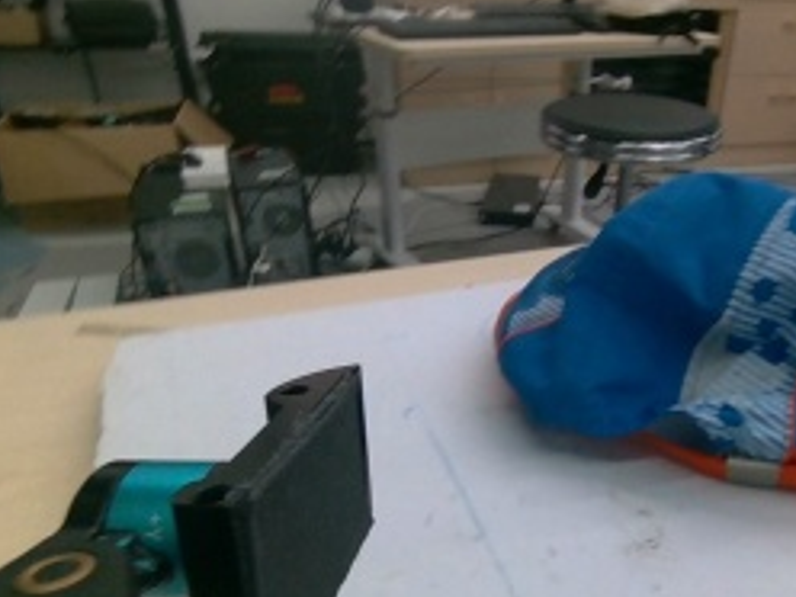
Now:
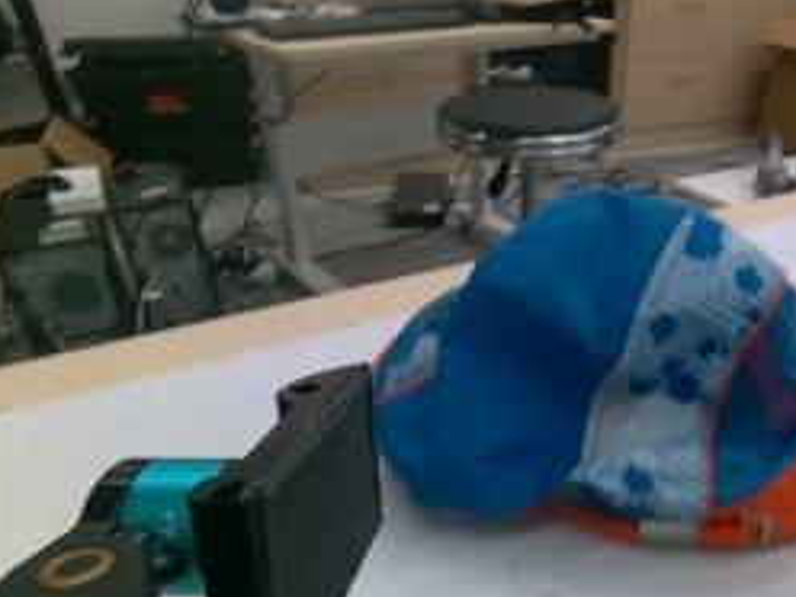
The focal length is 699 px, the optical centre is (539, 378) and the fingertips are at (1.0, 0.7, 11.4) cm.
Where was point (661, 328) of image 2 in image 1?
[761, 291]
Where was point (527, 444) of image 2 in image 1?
[634, 383]
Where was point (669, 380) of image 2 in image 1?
[762, 341]
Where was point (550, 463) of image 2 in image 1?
[652, 402]
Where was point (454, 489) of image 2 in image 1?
[569, 412]
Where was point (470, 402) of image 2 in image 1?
[589, 342]
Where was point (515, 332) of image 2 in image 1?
[631, 285]
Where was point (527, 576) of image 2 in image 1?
[625, 493]
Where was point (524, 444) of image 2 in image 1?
[631, 382]
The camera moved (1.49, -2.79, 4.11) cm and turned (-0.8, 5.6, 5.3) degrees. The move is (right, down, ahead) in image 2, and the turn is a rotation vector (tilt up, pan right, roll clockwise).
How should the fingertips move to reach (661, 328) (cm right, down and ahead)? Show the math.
Same point in image 1: (761, 291)
Lens distortion: small
With the camera's turn undone = (761, 291) rotated by (0.8, -5.6, -5.3) degrees = (679, 267)
Disparity in y = 267 − 328 = -61 px
Pixels from centre = 267 − 378 = -111 px
Depth = (focal length × move down − pixels from centre × move ahead) ÷ disparity = (699 × (-2.79) − (-111) × 4.11) ÷ (-61) = (-1950.21 − (-456.21)) ÷ (-61) = -1494 ÷ (-61) = 24.5 cm
Right of the camera = (x − centre x) × depth ÷ focal length = (661 − 539) × 24.5 ÷ 699 = 4.3 cm
Down from the camera = (y − centre y) × depth ÷ focal length = (328 − 378) × 24.5 ÷ 699 = -1.8 cm
Offset = (right, down, depth) − fingertips = (4.3, -1.8, 24.5) − (1.0, 0.7, 11.4) = (3.3, -2.5, 13.1) cm
If I closed now, would that point be between the fingertips? no
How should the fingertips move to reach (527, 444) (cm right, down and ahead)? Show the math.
Same point in image 1: (634, 383)
Lens distortion: small
With the camera's turn undone = (634, 383) rotated by (0.8, -5.6, -5.3) degrees = (565, 368)
Disparity in y = 368 − 444 = -76 px
Pixels from centre = 368 − 378 = -10 px
Depth = (focal length × move down − pixels from centre × move ahead) ÷ disparity = (699 × (-2.79) − (-10) × 4.11) ÷ (-76) = (-1950.21 − (-41.1)) ÷ (-76) = -1909.11 ÷ (-76) = 25.1 cm
Right of the camera = (x − centre x) × depth ÷ focal length = (527 − 539) × 25.1 ÷ 699 = -0.4 cm
Down from the camera = (y − centre y) × depth ÷ focal length = (444 − 378) × 25.1 ÷ 699 = 2.4 cm
Offset = (right, down, depth) − fingertips = (-0.4, 2.4, 25.1) − (1.0, 0.7, 11.4) = (-1.4, 1.7, 13.7) cm
If I closed now, would that point be between the fingertips? no
